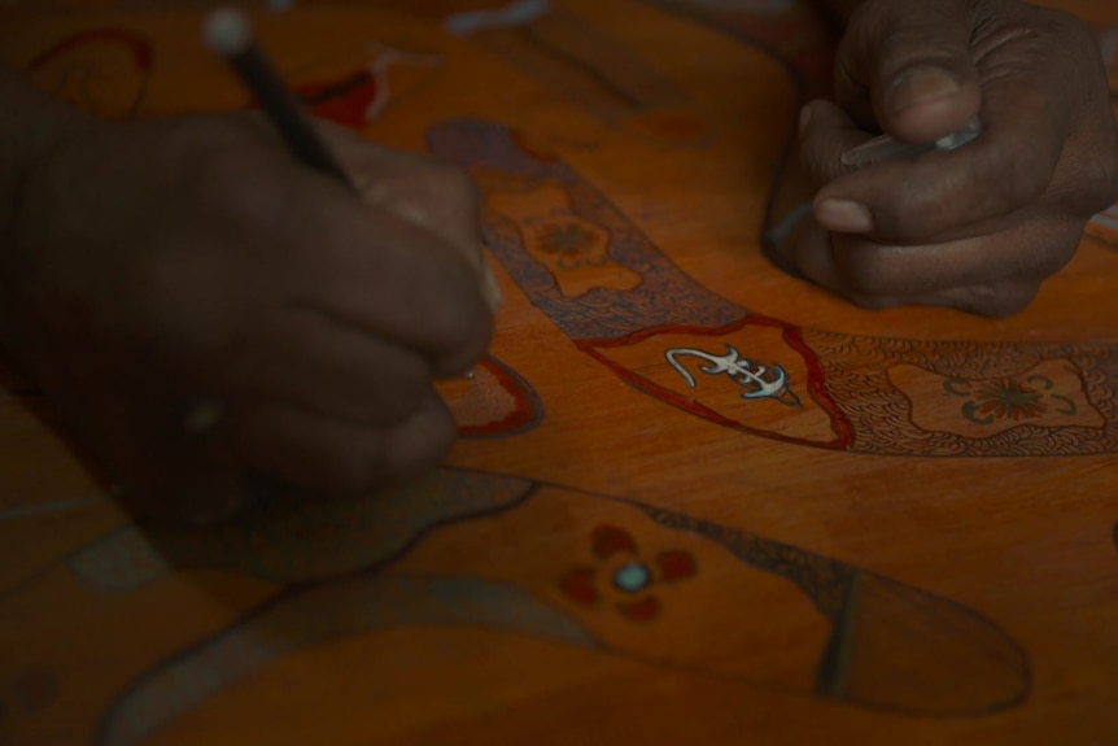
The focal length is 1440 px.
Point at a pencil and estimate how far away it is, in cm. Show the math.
Pixel: (269, 90)
Edge pixels: (212, 12), (354, 190)
Apparent size = √((354 − 212)² + (190 − 12)²) = 228 px
Actual size ≈ 7.5 cm
Distance from the camera = focal length × actual size ÷ apparent size = 1440 × 7.5 ÷ 228 = 47.4 cm
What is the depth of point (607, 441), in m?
0.628
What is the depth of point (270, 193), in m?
0.497
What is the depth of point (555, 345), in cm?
68.8
